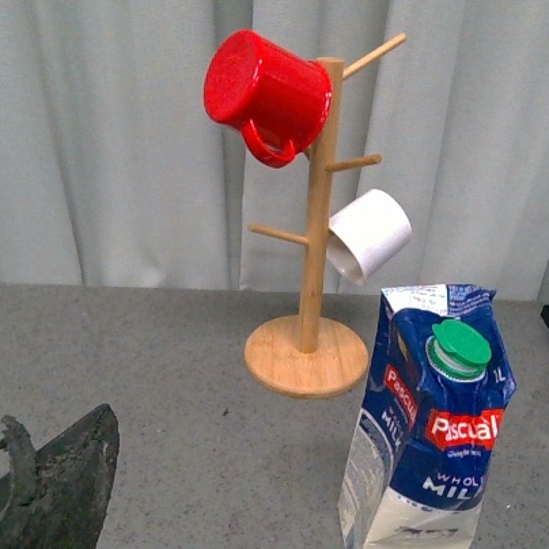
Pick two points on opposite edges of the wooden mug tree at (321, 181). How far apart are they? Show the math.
Real span ≈ 29.4 cm
Endpoints: (296, 397), (336, 58)
Span in pixels = √((336 - 296)² + (397 - 58)²) = 341 px
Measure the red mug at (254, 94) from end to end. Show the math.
Real span ≈ 9.1 cm
Endpoints: (209, 72), (320, 128)
Span in pixels = √((320 - 209)² + (128 - 72)²) = 124 px
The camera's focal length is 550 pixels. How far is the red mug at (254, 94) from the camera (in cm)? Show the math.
Distance from the camera = focal length · real span / span in pixels = 550 · 9.1 / 124 = 40.4 cm
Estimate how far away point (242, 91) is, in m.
0.370
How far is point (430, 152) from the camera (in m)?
0.589
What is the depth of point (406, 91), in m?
0.547
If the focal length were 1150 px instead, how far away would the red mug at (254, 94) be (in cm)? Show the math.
Distance from the camera = focal length · real span / span in pixels = 1150 · 9.1 / 124 = 84.4 cm
